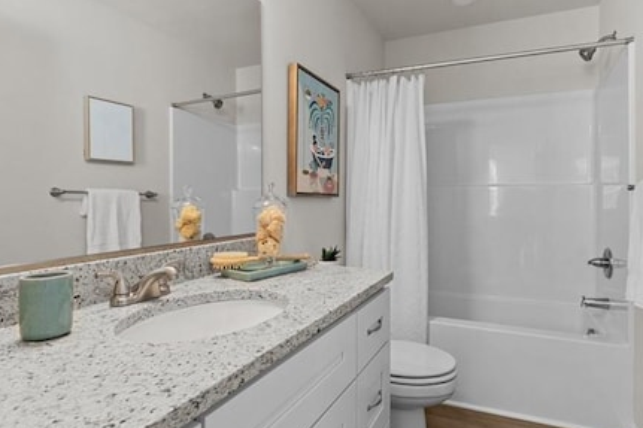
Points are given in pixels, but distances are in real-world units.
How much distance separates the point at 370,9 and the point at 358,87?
0.62m

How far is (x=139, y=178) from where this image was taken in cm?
115

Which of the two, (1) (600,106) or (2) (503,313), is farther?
(2) (503,313)

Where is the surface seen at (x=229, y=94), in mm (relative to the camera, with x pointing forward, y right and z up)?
(1447, -333, 445)

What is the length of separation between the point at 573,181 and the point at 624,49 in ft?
3.07

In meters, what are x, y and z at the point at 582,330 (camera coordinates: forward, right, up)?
(2.45, 1.73, -0.76)

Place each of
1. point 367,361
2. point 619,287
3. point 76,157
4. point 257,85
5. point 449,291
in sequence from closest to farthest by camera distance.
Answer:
1. point 76,157
2. point 367,361
3. point 257,85
4. point 619,287
5. point 449,291

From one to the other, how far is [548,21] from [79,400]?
307cm

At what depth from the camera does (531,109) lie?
99.8 inches

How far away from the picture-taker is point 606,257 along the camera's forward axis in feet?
6.77

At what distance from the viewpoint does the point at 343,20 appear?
228cm

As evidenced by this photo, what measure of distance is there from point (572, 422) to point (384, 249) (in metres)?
1.26

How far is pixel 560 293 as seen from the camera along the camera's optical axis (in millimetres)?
2520

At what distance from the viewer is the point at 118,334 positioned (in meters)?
0.85

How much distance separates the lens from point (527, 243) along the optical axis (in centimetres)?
261

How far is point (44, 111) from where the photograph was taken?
2.96ft

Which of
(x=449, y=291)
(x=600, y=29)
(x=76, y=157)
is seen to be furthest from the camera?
(x=449, y=291)

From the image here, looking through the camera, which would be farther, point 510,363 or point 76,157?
point 510,363

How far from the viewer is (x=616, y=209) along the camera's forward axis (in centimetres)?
196

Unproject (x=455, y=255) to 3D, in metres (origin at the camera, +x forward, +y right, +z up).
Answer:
(2.86, 1.03, -0.31)

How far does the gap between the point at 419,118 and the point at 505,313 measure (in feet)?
5.12

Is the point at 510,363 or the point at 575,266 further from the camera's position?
the point at 575,266

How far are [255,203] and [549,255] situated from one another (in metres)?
2.10
